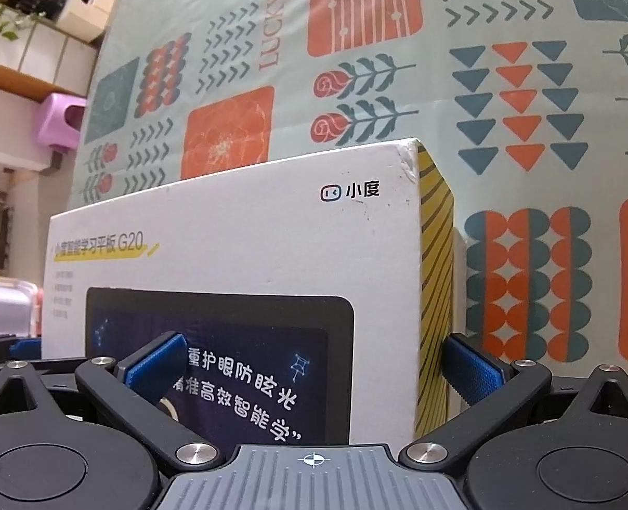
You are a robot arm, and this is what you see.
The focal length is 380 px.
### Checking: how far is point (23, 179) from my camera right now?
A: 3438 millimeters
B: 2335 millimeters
B

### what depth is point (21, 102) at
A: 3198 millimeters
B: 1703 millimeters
B

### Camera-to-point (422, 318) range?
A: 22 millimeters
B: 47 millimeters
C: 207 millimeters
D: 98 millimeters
D

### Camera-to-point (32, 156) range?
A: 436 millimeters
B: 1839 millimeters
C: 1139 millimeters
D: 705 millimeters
B

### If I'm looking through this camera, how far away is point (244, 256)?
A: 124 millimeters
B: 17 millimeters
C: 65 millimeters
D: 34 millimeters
A

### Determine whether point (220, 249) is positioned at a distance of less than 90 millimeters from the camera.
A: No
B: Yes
A

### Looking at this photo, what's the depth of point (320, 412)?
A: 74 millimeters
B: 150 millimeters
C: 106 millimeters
C

